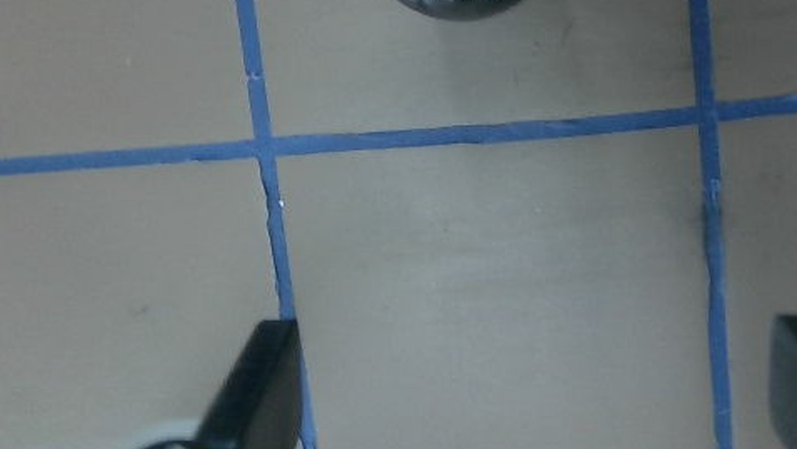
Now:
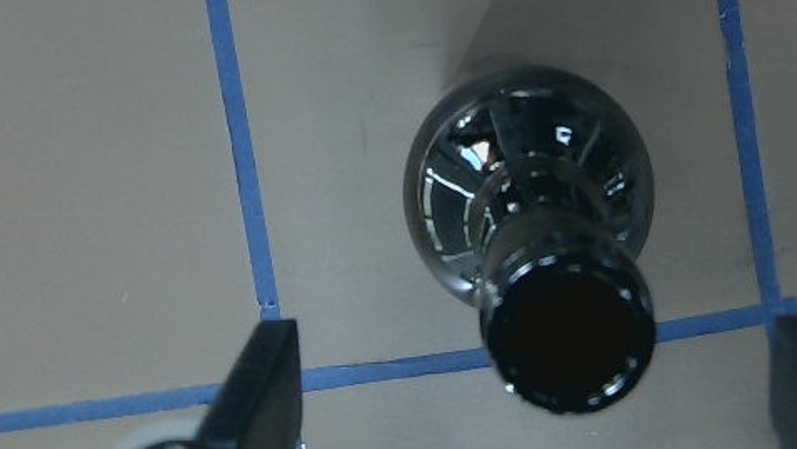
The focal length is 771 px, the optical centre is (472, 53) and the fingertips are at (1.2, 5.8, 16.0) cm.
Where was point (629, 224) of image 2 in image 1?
out of view
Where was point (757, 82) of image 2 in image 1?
out of view
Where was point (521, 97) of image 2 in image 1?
out of view
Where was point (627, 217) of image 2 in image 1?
out of view
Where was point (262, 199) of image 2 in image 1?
out of view
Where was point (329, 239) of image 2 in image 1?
[312, 19]
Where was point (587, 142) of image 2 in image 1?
out of view
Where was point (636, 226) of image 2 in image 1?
out of view
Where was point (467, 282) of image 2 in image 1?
out of view
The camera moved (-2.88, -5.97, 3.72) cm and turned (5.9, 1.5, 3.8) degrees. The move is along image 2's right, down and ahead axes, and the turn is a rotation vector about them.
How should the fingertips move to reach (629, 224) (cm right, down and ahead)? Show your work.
Same point in image 1: out of view, so can't triangulate
Estimated depth ≈ 22.0 cm
Right of the camera = (x - centre x) · depth / focal length = (629 - 472) · 22.0 / 771 = 4.5 cm
Down from the camera = (y - centre y) · depth / focal length = (224 - 53) · 22.0 / 771 = 4.9 cm
Offset = (right, down, depth) - fingertips = (4.5, 4.9, 22.0) - (1.2, 5.8, 16.0) = (3.3, -0.9, 6.0) cm
Between the fingers? no
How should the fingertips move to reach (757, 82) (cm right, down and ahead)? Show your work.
Same point in image 1: out of view, so can't triangulate
Estimated depth ≈ 36.9 cm
Right of the camera = (x - centre x) · depth / focal length = (757 - 472) · 36.9 / 771 = 13.6 cm
Down from the camera = (y - centre y) · depth / focal length = (82 - 53) · 36.9 / 771 = 1.4 cm
Offset = (right, down, depth) - fingertips = (13.6, 1.4, 36.9) - (1.2, 5.8, 16.0) = (12.4, -4.4, 20.9) cm
Between the fingers? no
